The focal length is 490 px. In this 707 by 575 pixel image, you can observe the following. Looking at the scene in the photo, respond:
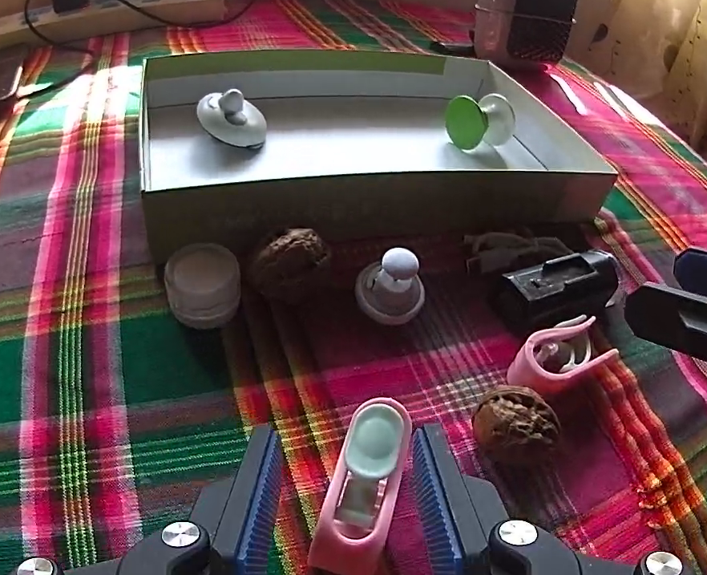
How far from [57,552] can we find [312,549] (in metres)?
0.075

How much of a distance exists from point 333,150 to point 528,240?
0.116 metres

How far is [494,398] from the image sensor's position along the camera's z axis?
0.146 metres

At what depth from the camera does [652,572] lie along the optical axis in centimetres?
6.0

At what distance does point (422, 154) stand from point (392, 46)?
214mm

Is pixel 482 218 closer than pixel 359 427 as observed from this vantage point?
No

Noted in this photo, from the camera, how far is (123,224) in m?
0.201

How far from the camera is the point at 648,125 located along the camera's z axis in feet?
1.431

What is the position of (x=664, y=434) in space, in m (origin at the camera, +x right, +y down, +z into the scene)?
(0.129, 0.059, 0.169)

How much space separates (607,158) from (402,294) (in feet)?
0.866

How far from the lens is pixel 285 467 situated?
14.1 centimetres

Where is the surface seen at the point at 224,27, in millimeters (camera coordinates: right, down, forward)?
(-120, -246, 410)

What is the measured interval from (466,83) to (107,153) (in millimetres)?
250

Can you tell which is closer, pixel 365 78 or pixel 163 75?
pixel 163 75

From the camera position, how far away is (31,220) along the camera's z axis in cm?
19.7

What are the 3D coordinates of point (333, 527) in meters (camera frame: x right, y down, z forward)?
(-0.005, 0.059, 0.112)

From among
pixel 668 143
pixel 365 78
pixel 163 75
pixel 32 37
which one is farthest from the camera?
pixel 668 143

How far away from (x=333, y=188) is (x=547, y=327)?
0.329 ft

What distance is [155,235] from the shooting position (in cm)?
17.5

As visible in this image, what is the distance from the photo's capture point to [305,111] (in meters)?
0.291

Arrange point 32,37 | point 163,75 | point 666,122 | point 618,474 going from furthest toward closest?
point 666,122, point 32,37, point 163,75, point 618,474

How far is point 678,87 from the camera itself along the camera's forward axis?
2.311 feet

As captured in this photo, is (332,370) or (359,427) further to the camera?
(332,370)
